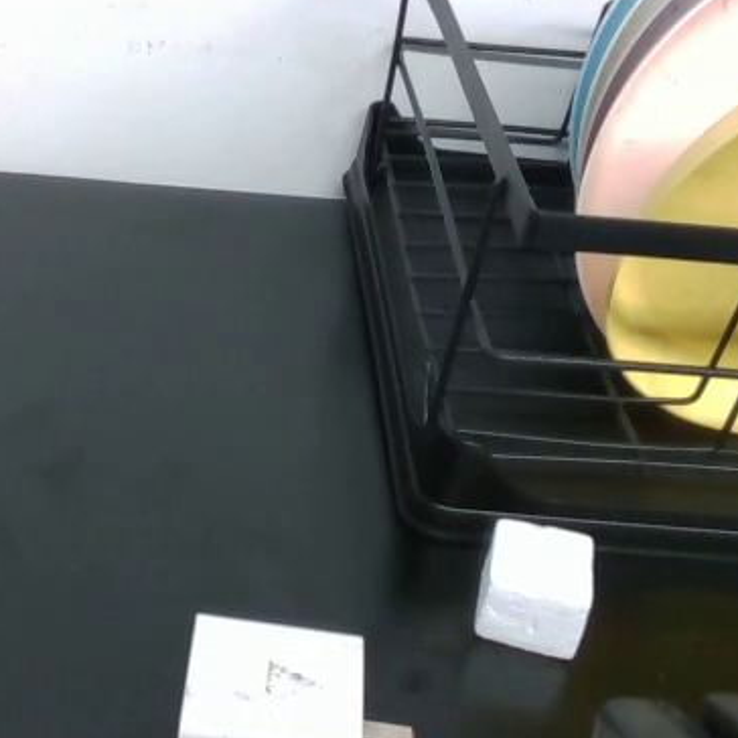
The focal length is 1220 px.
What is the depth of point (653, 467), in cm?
47.5
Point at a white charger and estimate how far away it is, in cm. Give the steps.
Location: (272, 724)
Edge pixels: (185, 695), (410, 729)
Span in the image = sqrt((410 - 185)^2 + (729 - 695)^2) = 228 px
Physical span: about 7.0 cm
Distance from the camera = focal length * physical span / span in the image = 1220 * 7.0 / 228 = 37.5 cm
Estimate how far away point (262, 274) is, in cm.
61.9
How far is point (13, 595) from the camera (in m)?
0.43
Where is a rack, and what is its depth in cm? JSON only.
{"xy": [511, 412], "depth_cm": 52.3}
